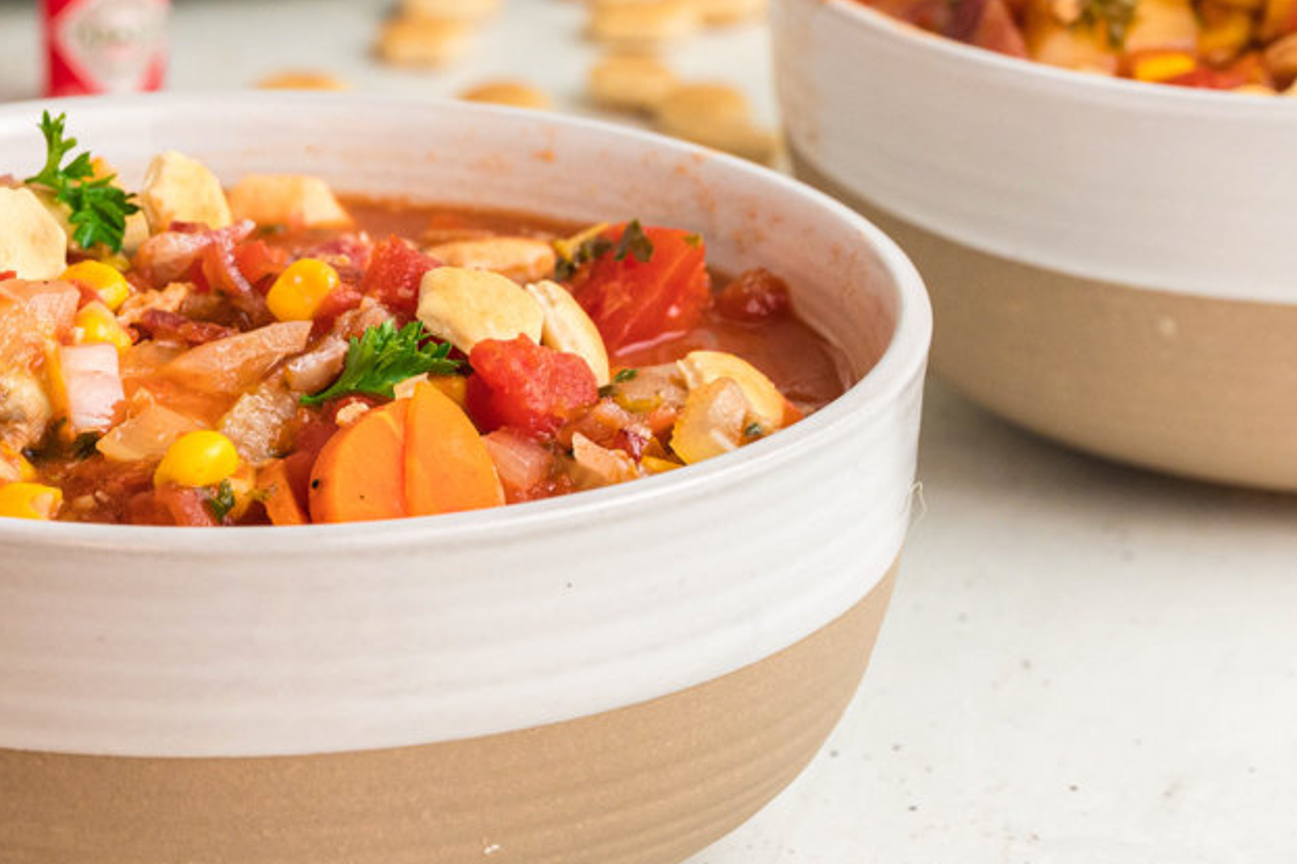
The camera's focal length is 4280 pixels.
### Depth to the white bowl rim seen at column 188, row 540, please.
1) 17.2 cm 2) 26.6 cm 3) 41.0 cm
3

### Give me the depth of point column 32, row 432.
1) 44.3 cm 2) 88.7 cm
1

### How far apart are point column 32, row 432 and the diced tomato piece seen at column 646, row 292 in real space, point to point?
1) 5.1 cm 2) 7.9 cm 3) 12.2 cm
2

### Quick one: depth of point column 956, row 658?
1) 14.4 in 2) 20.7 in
2

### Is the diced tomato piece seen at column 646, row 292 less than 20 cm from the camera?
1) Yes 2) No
2

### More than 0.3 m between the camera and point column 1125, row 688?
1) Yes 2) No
1

